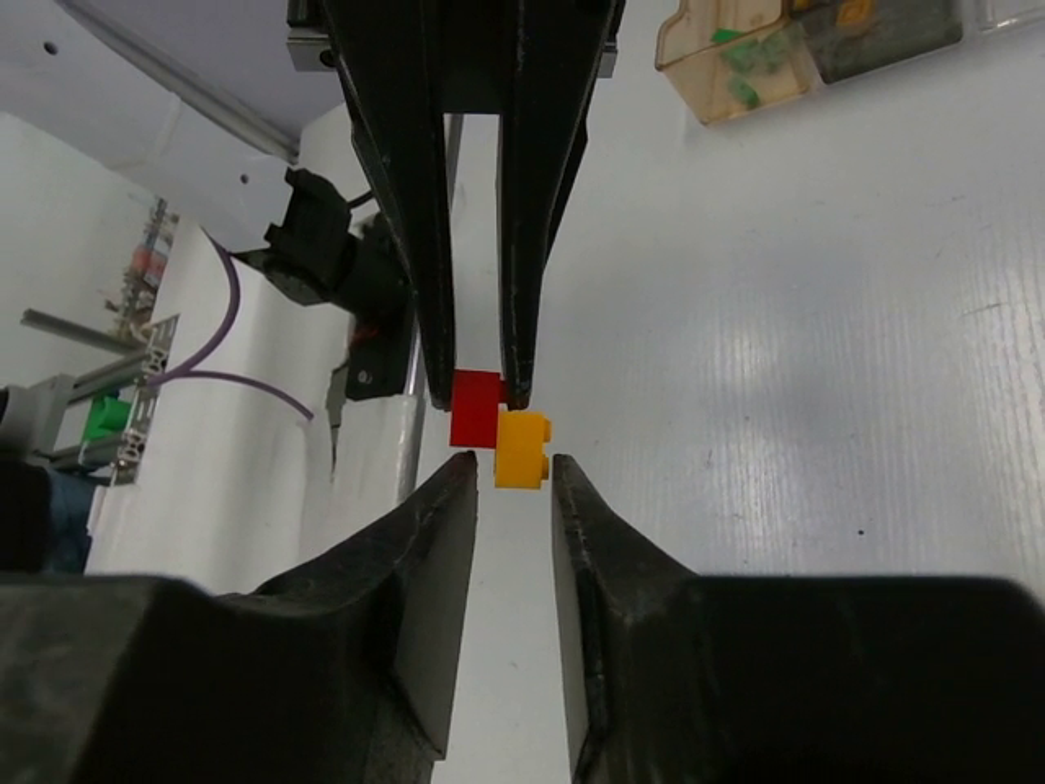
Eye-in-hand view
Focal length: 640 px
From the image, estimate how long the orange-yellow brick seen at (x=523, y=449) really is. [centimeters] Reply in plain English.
It's 1.6 centimetres long.
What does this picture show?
Two black robot grippers meet over a white surface, with a red brick and a yellow brick joined together between them.
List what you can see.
Black gripper fingers, a red brick, a yellow brick, a white tabletop, bins with small green and yellow-orange pieces, a purple cable, and metal framing.
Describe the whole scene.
A black gripper reaches down from the top holding a red brick with a yellow brick attached, while the dark jaws of another gripper sit open around the yellow brick from below. A glossy white surface fills the right side, with plastic bins of small pieces at the top right. On the left are a black device, a purple cable, and metal framing with a green object in the background.
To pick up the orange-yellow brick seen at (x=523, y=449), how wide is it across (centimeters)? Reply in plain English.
It's about 1.0 centimetres across.
